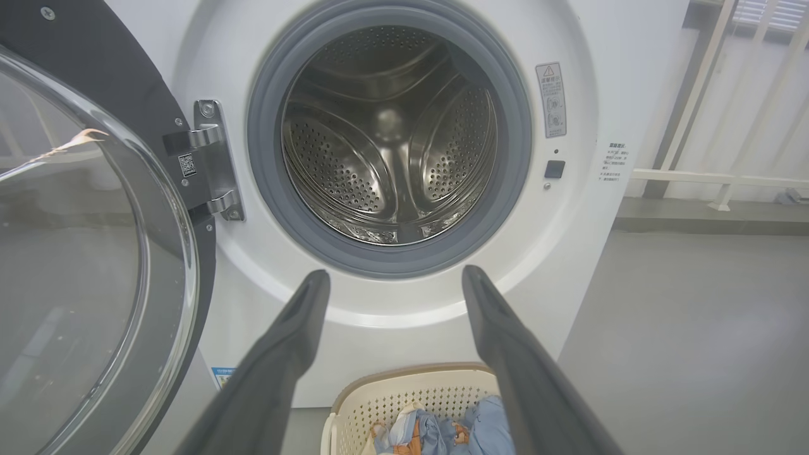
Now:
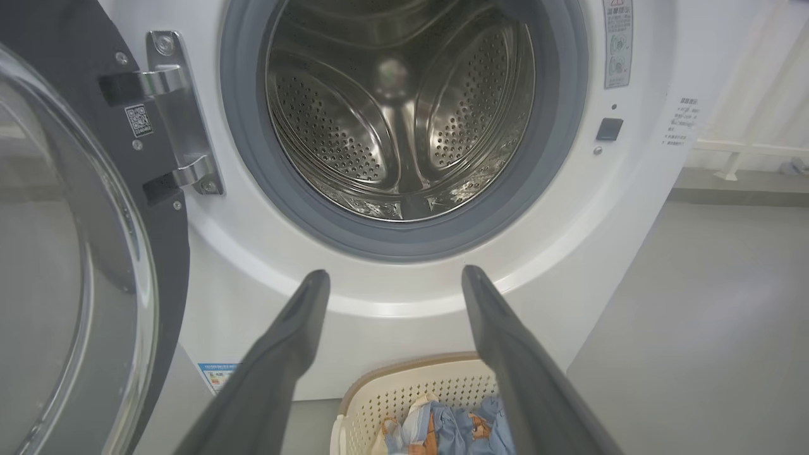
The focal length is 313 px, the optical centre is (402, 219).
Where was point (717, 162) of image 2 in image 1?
[709, 194]
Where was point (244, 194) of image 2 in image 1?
[260, 220]
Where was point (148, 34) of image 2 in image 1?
[195, 102]
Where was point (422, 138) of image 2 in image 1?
[416, 175]
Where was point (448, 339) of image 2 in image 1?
[434, 350]
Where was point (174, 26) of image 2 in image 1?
[215, 96]
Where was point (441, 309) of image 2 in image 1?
[427, 320]
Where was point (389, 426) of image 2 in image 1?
[378, 431]
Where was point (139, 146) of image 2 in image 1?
[186, 183]
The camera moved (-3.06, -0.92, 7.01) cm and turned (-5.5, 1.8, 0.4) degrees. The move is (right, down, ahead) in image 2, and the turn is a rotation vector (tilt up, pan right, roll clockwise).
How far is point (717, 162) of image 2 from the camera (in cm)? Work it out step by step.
In image 1: (709, 194)
Lens distortion: too large to triangulate
Estimated depth ≈ 123.6 cm
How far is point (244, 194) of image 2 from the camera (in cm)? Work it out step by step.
In image 1: (260, 220)
Lens distortion: small
Corrected for the turn = (260, 220) rotated by (5.5, -1.8, -0.4) degrees = (247, 191)
Disparity in x = 247 − 244 = 3 px, too small to triangulate
Estimated depth ≈ 29.4 cm
